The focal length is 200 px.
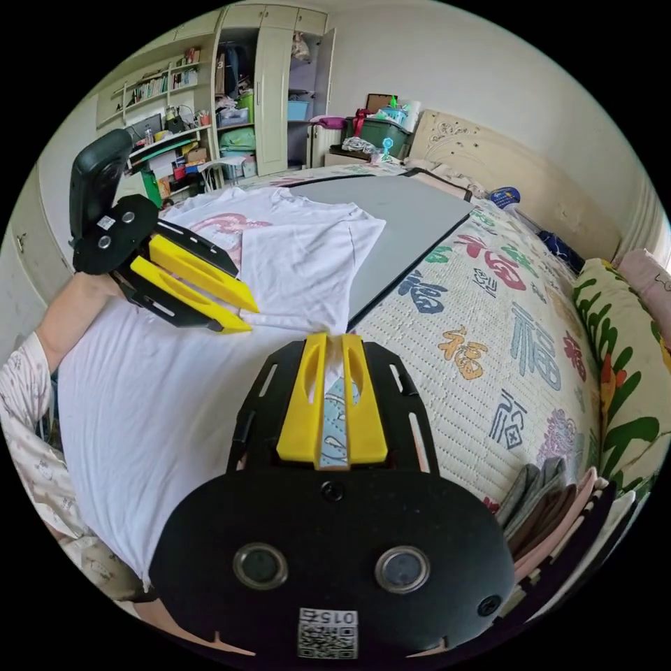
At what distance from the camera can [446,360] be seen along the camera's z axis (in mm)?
268

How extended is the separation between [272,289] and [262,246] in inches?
5.15

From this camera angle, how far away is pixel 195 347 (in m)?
0.221

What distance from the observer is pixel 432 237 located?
1.539ft

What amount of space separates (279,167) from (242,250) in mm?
3211

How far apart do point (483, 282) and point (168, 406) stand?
24.82 inches

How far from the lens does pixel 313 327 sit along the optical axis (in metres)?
0.249

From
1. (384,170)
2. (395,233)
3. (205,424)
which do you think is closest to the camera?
(205,424)

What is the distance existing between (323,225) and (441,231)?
375mm

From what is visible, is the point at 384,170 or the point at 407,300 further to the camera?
the point at 384,170

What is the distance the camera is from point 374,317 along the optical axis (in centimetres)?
29.6

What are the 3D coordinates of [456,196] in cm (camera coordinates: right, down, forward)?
(83.5, -100.8, 100.3)

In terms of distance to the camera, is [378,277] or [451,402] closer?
[451,402]

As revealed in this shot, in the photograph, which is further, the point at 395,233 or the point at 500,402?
the point at 395,233

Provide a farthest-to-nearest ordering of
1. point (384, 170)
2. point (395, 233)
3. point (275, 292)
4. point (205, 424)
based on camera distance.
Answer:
1. point (384, 170)
2. point (395, 233)
3. point (275, 292)
4. point (205, 424)

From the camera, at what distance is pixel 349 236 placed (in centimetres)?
38.0

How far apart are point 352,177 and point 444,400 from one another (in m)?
1.066

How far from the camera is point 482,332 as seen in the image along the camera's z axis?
303 millimetres

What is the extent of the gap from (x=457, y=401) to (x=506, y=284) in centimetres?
41.4

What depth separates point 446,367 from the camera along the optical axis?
262 millimetres

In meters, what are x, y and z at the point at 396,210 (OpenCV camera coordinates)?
(0.197, -0.429, 0.553)

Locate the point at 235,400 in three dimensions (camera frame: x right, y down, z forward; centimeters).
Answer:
(-11.3, 6.5, 19.8)

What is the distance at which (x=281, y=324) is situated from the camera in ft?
0.815
